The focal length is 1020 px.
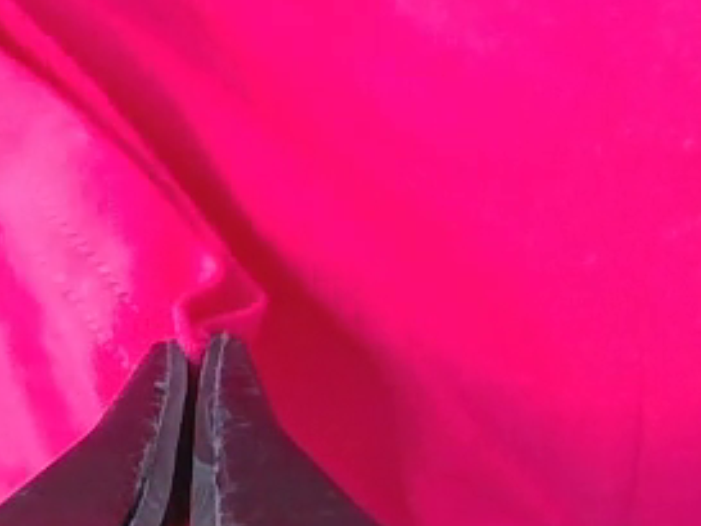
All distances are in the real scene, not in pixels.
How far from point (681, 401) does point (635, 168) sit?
0.127ft

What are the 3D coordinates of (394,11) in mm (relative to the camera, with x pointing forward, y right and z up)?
(200, 8, 50)

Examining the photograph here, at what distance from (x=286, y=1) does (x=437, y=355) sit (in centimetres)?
8.2

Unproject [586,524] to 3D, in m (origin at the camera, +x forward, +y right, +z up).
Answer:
(0.181, 0.040, -0.045)

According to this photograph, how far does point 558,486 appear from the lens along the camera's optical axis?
0.184 m

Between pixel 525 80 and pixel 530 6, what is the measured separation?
0.043 feet

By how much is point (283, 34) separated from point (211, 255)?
70 mm

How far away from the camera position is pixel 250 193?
20.4 cm

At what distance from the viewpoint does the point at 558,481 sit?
0.184m

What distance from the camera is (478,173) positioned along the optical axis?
0.631 ft

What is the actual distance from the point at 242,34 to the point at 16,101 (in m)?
0.053

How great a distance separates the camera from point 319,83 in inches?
8.27

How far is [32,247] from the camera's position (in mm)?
275

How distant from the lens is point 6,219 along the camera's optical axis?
28.3cm

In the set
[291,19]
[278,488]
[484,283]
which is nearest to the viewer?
[278,488]

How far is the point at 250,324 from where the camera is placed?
0.524 feet

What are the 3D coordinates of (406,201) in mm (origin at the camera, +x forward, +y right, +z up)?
(199, 11, 12)

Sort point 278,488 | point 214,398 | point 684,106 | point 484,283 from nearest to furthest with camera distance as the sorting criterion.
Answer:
1. point 278,488
2. point 214,398
3. point 684,106
4. point 484,283

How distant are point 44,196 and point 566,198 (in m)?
0.097

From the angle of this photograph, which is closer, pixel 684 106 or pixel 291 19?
pixel 684 106

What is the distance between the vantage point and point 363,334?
19.8cm

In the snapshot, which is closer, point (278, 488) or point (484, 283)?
point (278, 488)
